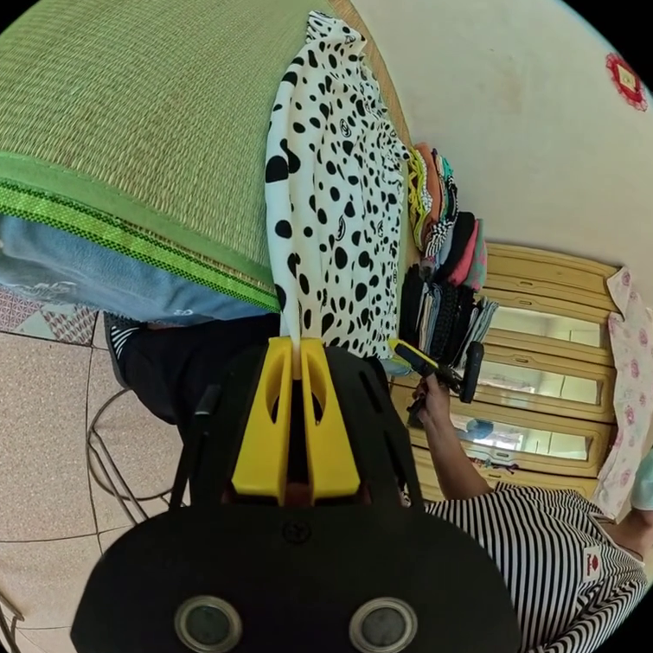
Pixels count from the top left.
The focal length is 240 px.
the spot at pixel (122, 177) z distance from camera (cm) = 9
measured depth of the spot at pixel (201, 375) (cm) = 24
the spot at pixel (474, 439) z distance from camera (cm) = 133
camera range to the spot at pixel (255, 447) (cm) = 7
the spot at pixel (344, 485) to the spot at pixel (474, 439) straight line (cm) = 174
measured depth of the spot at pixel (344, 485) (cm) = 6
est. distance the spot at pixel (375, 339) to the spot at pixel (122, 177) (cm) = 46
